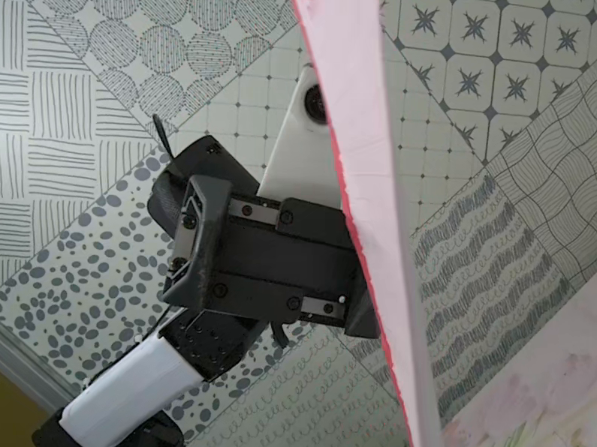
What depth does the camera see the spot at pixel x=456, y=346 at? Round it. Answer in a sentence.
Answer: The camera is 82 cm from the spot at pixel x=456, y=346.
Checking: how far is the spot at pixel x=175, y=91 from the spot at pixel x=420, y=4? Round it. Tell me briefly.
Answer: Roughly 38 cm.
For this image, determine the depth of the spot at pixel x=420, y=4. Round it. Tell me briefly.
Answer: 76 cm, roughly.
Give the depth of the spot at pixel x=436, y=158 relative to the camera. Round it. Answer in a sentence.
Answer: It's roughly 78 cm from the lens.
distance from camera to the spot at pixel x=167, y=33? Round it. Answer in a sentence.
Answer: It's roughly 78 cm from the lens.
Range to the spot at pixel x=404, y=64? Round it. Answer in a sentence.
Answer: It's roughly 77 cm from the lens.
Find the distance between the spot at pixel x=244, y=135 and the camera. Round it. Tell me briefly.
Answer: Around 79 cm.
